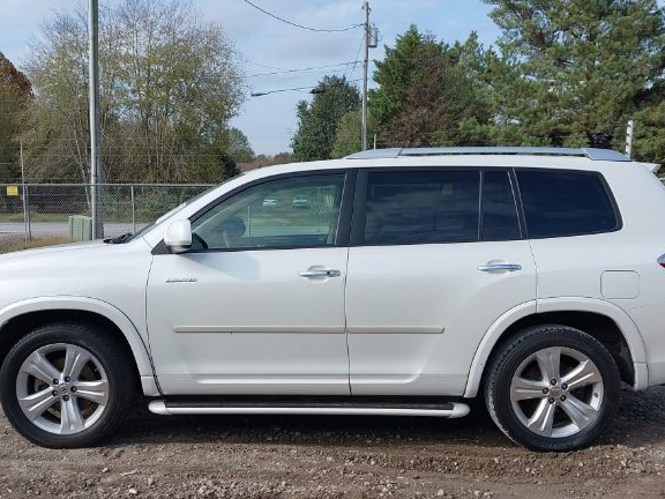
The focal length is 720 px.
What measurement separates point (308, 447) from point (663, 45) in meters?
36.9

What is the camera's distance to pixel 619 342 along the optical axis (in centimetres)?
454

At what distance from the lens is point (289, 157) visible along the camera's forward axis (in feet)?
236

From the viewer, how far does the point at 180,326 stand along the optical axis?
4.38 metres

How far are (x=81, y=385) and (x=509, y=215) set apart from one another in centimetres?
290

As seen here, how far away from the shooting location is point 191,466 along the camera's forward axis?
4212 millimetres

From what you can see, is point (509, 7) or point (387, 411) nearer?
point (387, 411)

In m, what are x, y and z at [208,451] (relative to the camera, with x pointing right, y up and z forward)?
(-0.79, -1.28, 4.47)

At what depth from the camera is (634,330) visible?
4394 millimetres

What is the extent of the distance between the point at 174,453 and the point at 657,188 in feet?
11.5

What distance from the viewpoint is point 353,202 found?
460 cm

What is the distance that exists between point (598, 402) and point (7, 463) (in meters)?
3.63

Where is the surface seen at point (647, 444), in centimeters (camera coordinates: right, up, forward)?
(204, -126, 462)

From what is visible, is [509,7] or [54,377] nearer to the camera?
[54,377]

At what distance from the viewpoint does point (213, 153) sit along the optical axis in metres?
35.9

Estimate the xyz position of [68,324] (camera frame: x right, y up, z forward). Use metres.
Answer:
(-1.66, -0.47, 4.48)

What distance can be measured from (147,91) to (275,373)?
31.3 m

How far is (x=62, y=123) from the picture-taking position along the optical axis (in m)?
33.4

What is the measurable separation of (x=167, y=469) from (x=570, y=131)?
34.4 m

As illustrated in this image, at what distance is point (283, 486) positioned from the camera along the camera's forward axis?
393 centimetres

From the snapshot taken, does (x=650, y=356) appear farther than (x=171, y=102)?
No
